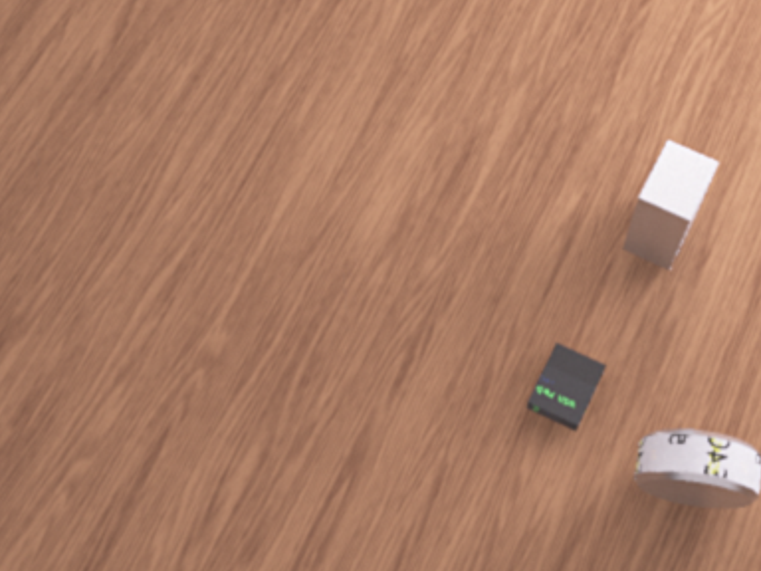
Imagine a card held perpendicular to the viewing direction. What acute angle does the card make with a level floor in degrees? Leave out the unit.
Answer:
22
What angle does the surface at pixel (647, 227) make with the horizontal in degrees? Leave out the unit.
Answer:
90
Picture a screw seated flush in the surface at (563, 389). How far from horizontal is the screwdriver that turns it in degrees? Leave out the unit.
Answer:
90
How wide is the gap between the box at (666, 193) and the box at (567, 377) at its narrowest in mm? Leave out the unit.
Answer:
98
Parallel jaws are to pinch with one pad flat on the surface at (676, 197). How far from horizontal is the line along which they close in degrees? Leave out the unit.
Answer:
90
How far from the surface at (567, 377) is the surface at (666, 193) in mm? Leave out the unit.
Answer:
154
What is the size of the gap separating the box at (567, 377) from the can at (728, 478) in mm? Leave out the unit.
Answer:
48
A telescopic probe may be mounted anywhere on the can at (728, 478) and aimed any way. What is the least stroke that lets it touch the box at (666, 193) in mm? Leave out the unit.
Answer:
146
